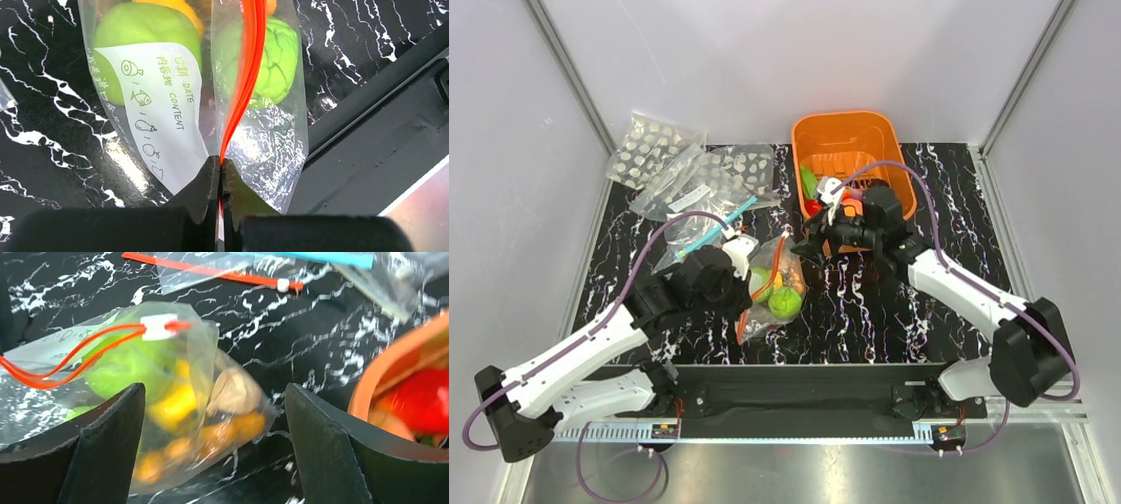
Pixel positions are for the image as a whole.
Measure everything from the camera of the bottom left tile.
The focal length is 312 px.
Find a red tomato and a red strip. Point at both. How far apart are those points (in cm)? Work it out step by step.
Red tomato: pixel (429, 398), depth ≈ 27.3 cm
Red strip: pixel (206, 270), depth ≈ 43.7 cm
Offset across the image ≈ 25.5 cm
Depth offset = 43.7 - 27.3 = 16.4 cm
Distance = sqrt(offset across the image^2 + depth offset^2) = sqrt(25.5^2 + 16.4^2) = 30.3 cm
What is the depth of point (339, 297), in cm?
40.5
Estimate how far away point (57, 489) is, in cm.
6.8
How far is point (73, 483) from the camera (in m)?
0.076
